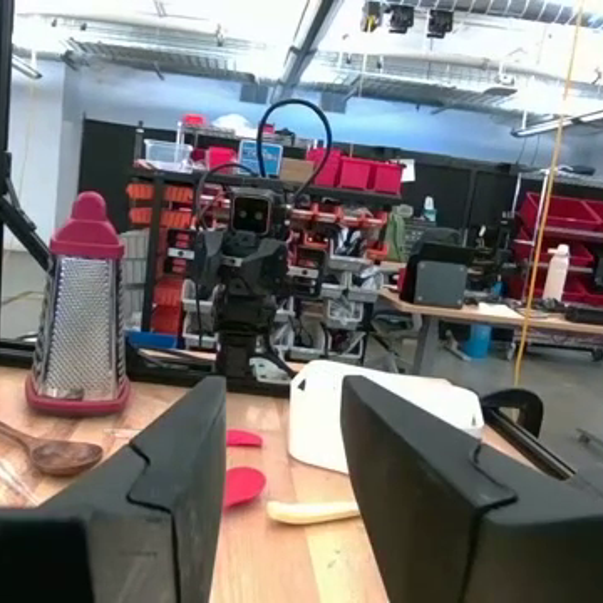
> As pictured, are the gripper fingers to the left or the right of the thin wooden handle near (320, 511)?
Left.
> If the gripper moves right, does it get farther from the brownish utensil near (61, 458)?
Yep.
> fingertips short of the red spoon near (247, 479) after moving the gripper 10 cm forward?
Yep.
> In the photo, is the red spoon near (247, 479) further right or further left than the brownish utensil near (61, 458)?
Right.
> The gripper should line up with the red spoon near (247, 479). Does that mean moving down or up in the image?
Down.
